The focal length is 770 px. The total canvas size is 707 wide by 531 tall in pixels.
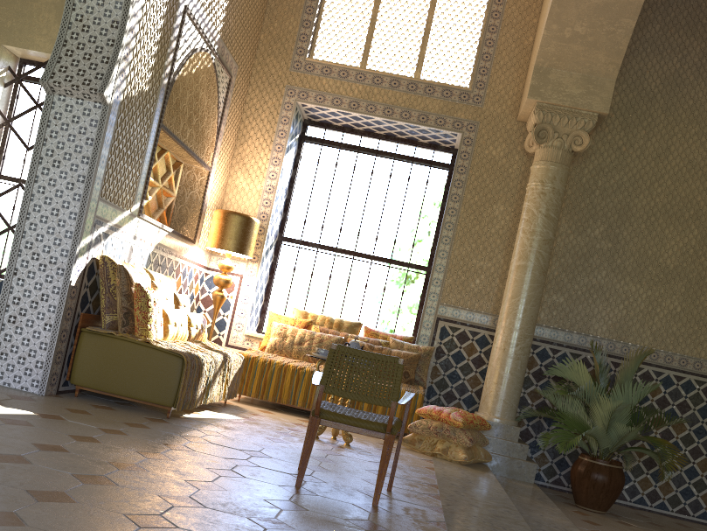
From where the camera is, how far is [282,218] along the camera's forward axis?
14003 millimetres

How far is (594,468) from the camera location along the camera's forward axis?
35.1 ft

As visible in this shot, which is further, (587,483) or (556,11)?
(556,11)

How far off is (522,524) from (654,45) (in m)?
9.12

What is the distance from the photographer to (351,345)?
9471 millimetres

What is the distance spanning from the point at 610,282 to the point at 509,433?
10.1 feet

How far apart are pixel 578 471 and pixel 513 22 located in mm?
7264

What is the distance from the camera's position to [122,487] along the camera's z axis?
16.1 ft

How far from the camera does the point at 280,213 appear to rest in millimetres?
13721

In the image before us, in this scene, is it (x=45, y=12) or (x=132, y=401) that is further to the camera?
(x=45, y=12)

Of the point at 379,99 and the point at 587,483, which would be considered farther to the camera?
the point at 379,99

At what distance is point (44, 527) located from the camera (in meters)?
3.77

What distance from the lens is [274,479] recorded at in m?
6.24

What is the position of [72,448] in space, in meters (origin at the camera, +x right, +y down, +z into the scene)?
(-2.13, 1.38, 5.74)

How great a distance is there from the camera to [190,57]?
10.3 m

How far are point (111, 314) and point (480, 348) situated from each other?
6.25 m

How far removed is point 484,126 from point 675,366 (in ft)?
16.2

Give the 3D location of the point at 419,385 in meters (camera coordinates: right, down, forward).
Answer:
(1.03, 1.87, 12.01)

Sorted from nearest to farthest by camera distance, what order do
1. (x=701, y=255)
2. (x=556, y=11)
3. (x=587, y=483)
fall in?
(x=587, y=483) < (x=556, y=11) < (x=701, y=255)

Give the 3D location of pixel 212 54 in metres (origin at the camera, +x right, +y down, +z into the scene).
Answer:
(-1.99, -2.96, 11.20)

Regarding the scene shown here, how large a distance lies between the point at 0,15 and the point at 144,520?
12215 mm

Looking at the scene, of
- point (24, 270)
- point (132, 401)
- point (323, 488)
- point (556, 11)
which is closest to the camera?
point (323, 488)

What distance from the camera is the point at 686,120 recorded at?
12721 mm
